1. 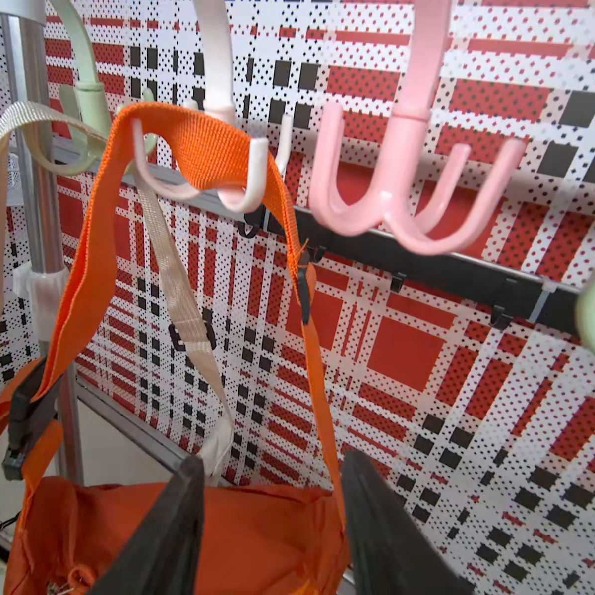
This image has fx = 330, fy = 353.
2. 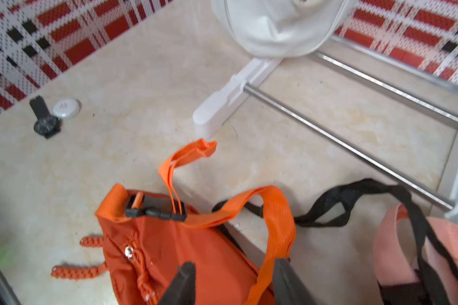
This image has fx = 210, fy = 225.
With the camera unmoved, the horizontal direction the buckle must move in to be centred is left.
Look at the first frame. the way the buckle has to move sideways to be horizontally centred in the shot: right.
